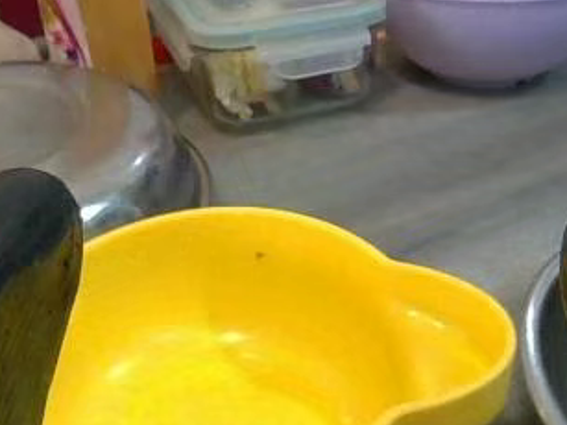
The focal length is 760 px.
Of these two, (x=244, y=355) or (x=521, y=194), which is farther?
(x=521, y=194)

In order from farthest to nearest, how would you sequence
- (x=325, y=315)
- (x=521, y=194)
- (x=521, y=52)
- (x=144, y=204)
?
(x=521, y=52)
(x=521, y=194)
(x=144, y=204)
(x=325, y=315)

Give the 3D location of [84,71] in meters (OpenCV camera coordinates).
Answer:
(-0.089, -0.063, 0.333)

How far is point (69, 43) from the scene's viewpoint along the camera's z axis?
0.36 m

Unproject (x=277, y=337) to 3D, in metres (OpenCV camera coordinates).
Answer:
(-0.002, 0.039, 0.242)

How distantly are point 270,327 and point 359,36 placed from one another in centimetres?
18.7

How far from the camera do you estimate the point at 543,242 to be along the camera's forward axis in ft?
1.01

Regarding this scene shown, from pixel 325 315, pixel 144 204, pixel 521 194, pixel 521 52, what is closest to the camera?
pixel 325 315

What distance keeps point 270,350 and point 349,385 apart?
32 mm

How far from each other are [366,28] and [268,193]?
4.12 inches

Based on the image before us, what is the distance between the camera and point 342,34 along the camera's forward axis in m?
0.38

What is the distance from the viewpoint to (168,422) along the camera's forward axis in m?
0.23

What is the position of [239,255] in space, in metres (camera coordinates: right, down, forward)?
(-0.014, 0.013, 0.240)

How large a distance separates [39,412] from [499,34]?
35.5 cm

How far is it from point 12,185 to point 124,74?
0.30 metres

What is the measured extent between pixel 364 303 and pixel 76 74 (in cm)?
18.3

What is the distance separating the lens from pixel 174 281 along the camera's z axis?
0.24 metres

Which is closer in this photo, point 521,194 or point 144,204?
point 144,204

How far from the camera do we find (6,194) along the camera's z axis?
88 mm

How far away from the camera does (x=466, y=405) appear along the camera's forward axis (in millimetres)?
165

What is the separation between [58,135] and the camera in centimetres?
28.6

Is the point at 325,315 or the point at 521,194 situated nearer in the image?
the point at 325,315

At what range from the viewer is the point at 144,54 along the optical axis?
384 millimetres
